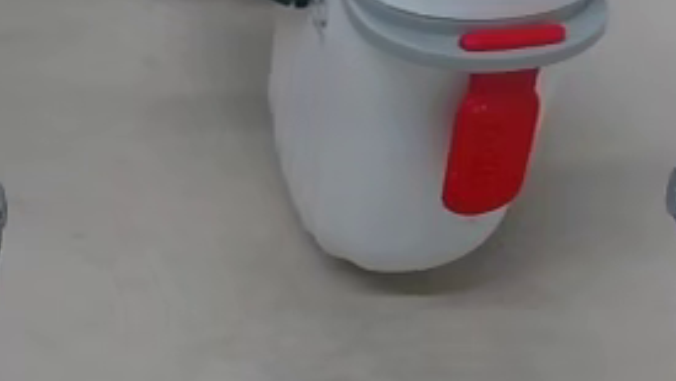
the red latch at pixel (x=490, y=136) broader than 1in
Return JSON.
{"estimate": false}
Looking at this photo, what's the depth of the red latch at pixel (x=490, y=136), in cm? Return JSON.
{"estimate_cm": 16}
